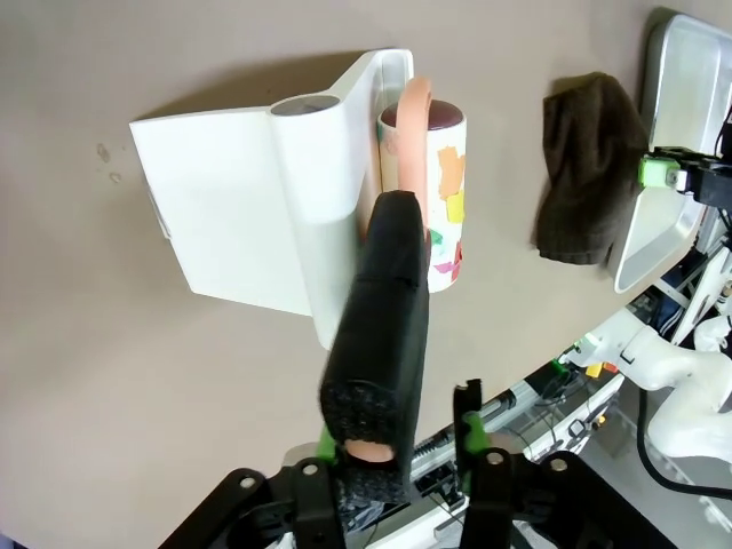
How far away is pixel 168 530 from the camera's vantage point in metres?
0.356

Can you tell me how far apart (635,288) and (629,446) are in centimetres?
300.5

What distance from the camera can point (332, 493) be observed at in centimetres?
8.8

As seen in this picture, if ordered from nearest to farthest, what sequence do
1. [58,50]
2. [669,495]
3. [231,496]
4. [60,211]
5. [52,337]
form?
[231,496] < [58,50] < [60,211] < [52,337] < [669,495]

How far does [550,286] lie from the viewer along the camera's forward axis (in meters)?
0.430

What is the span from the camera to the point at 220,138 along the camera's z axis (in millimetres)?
150

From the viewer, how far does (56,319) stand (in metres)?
0.191

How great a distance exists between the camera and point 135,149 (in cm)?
17.0

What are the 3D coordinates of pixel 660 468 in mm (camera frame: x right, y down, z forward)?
(2289, 1462, 2413)

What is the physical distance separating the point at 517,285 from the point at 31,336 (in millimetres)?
405

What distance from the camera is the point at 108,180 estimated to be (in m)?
0.171

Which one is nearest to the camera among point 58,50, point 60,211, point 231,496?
point 231,496

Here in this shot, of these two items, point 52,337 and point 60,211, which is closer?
point 60,211

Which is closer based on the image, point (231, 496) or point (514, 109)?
point (231, 496)

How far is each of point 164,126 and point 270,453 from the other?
0.992 feet

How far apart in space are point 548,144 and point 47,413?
16.84 inches

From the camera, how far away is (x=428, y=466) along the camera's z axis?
0.907 metres

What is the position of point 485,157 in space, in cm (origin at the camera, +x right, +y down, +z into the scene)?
(8.5, -8.8, 28.0)

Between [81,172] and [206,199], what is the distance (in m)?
0.068

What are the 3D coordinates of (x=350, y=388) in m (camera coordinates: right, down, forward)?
(-0.004, 0.024, 0.091)

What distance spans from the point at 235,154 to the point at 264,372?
18.5cm

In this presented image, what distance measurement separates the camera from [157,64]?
0.154 meters

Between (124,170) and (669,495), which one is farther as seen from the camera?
(669,495)
